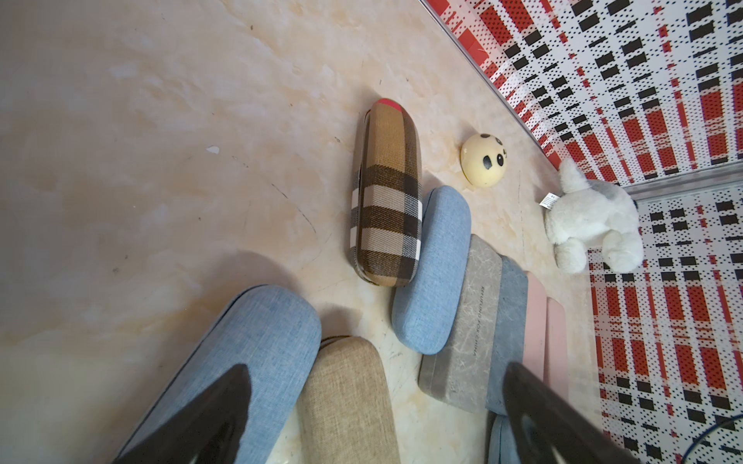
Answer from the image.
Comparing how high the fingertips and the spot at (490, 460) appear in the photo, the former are higher.
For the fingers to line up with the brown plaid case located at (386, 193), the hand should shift 0.9 cm to the right.
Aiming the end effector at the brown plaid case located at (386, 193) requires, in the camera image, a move up.
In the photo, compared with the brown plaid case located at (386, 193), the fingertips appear lower.
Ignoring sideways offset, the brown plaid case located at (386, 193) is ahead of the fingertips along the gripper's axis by 13.5 cm.
